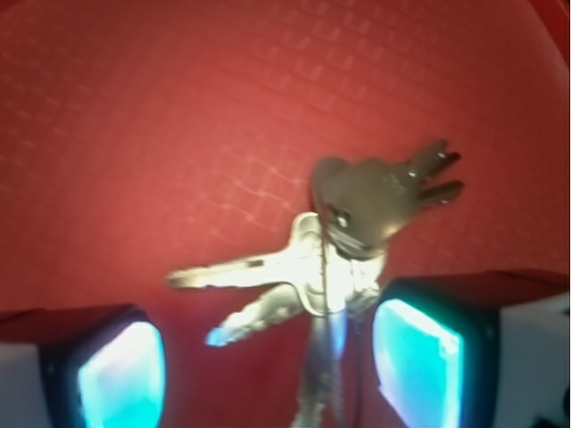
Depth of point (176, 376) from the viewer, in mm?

86 mm

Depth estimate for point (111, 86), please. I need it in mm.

95 mm

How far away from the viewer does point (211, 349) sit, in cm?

8.8 cm

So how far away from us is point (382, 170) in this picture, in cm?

9.0 cm

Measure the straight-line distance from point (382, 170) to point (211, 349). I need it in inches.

3.0 in

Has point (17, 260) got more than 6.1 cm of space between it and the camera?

yep

